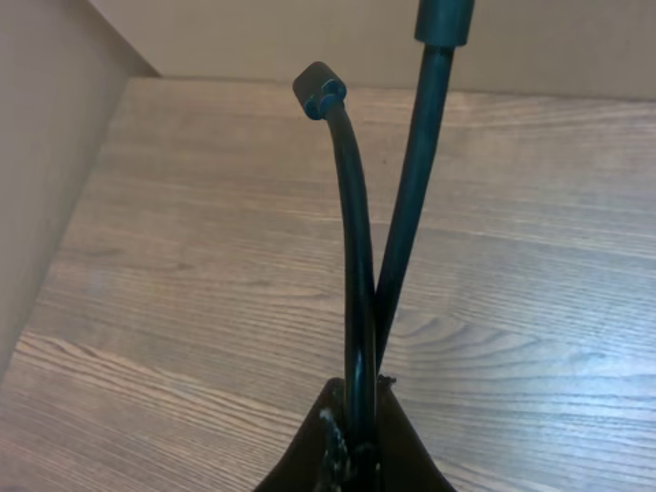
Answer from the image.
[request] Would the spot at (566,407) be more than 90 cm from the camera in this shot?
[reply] No.
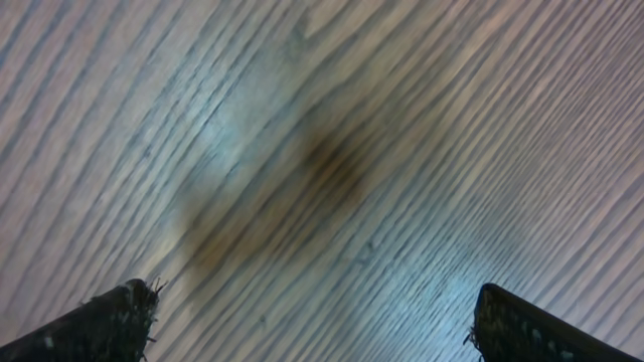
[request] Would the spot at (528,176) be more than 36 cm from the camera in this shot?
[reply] No.
